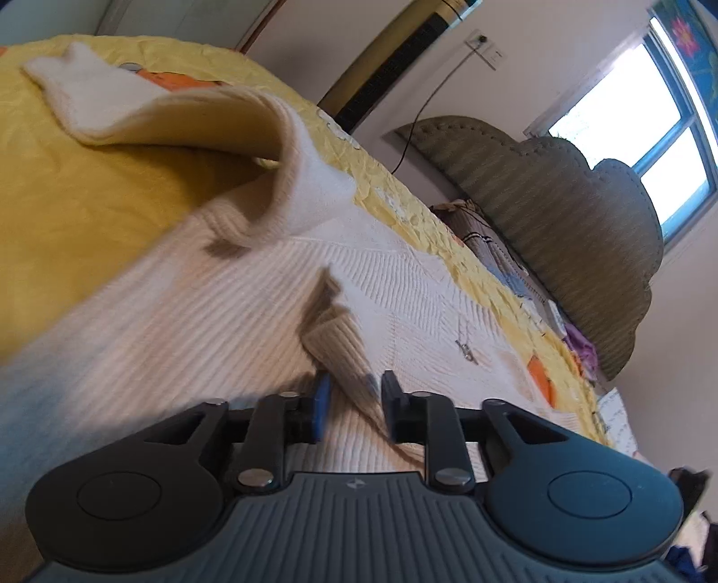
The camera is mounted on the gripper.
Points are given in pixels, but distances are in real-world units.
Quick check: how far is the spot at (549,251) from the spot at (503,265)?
629 mm

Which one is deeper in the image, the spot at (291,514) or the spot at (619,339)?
The spot at (619,339)

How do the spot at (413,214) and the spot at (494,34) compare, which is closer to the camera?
The spot at (413,214)

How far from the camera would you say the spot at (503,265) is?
921 mm

